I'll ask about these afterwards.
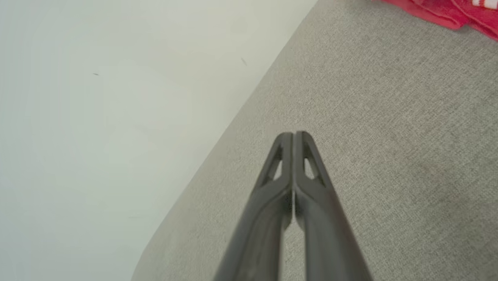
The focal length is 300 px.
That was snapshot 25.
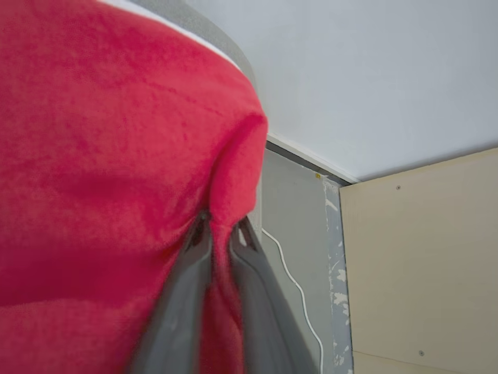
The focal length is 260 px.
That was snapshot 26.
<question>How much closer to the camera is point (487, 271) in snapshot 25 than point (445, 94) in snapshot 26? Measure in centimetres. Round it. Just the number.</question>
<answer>43</answer>
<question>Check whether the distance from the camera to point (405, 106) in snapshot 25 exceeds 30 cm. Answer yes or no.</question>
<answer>no</answer>
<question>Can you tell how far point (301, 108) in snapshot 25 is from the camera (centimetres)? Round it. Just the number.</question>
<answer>33</answer>
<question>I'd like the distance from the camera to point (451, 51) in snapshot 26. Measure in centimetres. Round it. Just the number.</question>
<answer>47</answer>
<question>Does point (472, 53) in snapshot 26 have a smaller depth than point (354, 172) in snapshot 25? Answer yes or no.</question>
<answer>no</answer>
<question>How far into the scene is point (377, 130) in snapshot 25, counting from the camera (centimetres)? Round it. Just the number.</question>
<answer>21</answer>
